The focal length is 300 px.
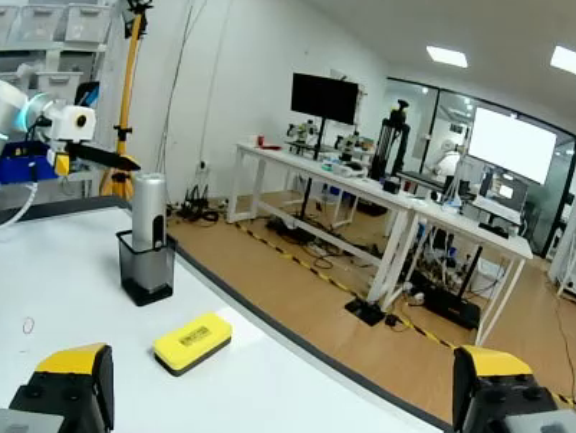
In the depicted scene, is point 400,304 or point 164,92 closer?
point 400,304

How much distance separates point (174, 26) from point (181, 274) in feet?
8.338

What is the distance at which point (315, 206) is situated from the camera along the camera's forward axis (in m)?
3.775

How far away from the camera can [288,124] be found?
12.408 ft

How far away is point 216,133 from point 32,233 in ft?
8.695

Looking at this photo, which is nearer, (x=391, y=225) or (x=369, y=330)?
(x=369, y=330)

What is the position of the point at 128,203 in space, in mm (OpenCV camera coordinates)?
(-451, -38, 774)

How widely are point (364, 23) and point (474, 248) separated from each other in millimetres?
3290

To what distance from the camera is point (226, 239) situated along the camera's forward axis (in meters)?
2.477

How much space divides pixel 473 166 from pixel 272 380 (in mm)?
2883

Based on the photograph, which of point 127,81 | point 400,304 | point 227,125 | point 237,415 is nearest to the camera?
point 237,415

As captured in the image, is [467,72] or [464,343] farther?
[467,72]

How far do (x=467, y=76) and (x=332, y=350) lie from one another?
17.129 feet

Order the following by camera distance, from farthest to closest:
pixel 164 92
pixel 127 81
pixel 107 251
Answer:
pixel 164 92 → pixel 127 81 → pixel 107 251

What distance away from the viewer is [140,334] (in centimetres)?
36.2

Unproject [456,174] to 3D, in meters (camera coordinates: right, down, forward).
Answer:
(1.524, -0.380, 2.431)

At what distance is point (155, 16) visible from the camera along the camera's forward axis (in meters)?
1.976

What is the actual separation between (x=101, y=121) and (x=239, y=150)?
1191mm

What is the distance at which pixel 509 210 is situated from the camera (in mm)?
1631

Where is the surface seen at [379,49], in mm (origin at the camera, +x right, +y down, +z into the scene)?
(1635, -2951, 4614)

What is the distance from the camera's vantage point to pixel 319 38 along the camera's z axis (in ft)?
11.952

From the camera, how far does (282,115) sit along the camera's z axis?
3.660m

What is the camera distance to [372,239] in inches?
128.36
